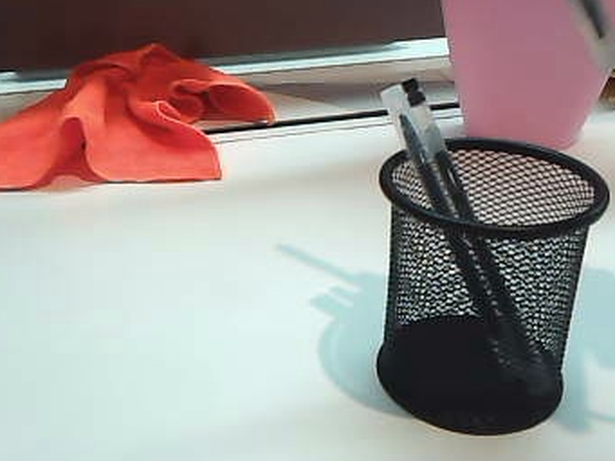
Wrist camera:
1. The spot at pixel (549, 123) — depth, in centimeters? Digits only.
58.9
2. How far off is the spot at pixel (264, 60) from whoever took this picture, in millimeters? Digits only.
735
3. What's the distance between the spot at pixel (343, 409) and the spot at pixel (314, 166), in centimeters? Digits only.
25.4
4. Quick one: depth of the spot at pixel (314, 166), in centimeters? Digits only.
57.1
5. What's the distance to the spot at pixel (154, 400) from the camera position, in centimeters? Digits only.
35.2
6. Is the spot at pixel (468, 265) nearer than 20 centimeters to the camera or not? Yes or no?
No.
